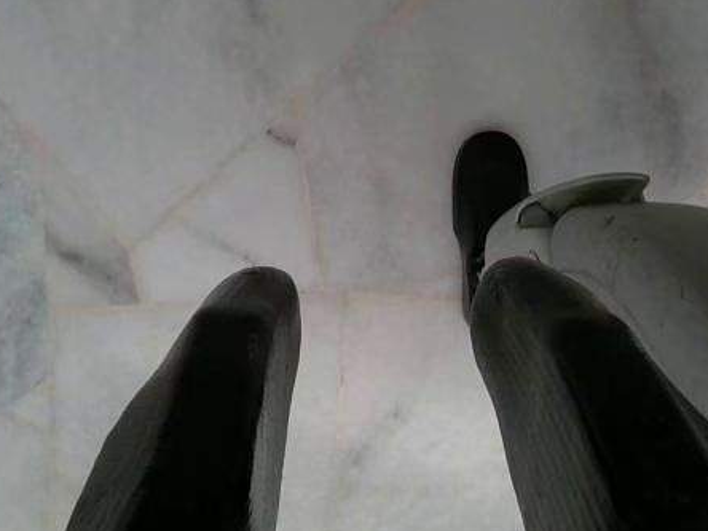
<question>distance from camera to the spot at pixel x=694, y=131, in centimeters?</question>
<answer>59.6 centimeters</answer>
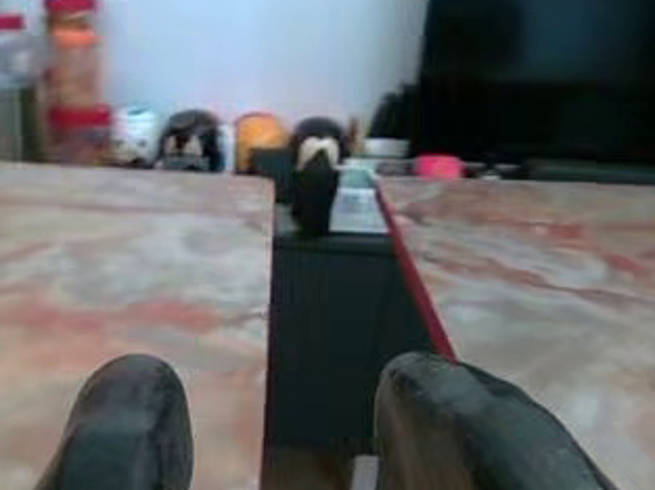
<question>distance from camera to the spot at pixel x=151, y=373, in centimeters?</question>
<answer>9.1 centimeters</answer>
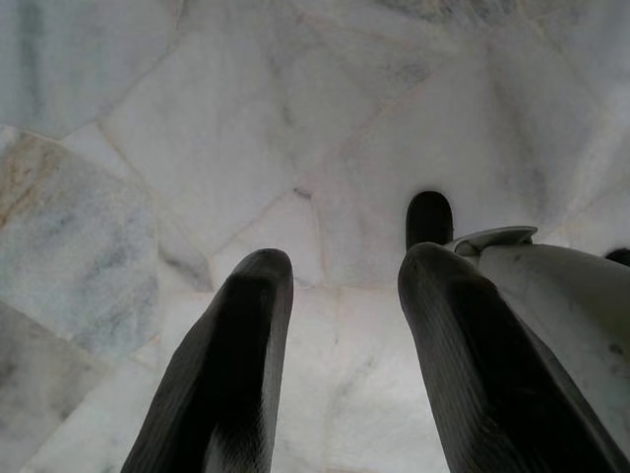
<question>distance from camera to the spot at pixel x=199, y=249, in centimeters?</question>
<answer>68.0 centimeters</answer>
